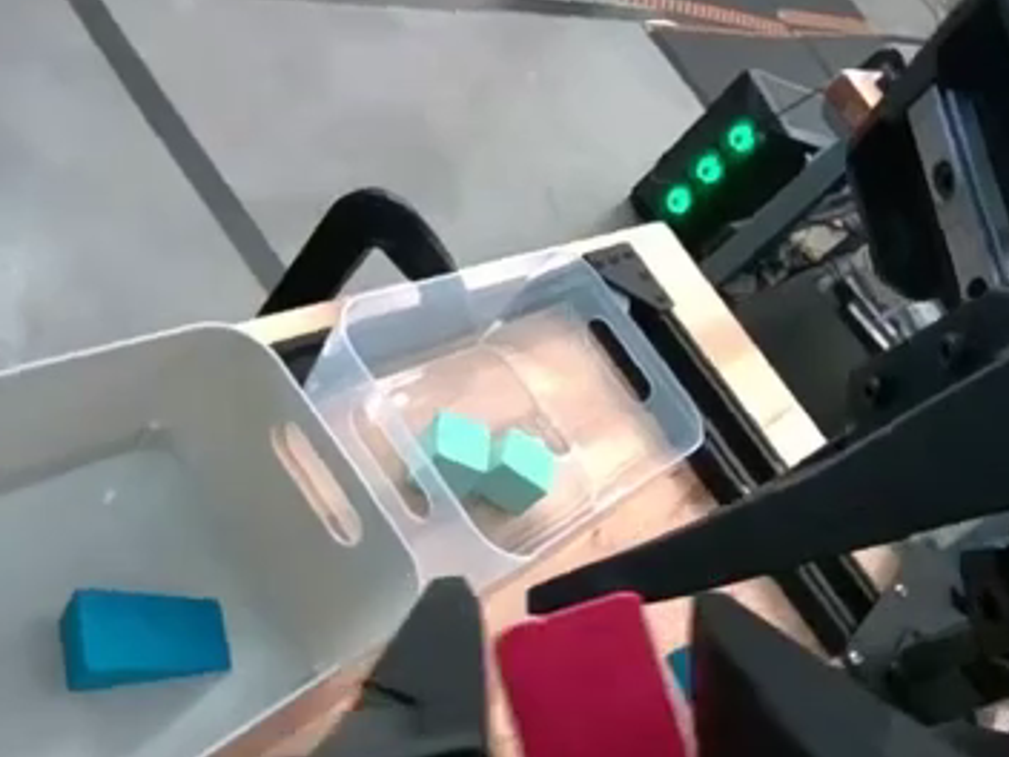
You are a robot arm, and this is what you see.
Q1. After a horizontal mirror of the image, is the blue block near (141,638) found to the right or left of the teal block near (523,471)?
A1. right

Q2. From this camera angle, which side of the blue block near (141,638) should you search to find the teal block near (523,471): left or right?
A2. right

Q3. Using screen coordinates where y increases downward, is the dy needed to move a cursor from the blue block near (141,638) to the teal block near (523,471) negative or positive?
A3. negative

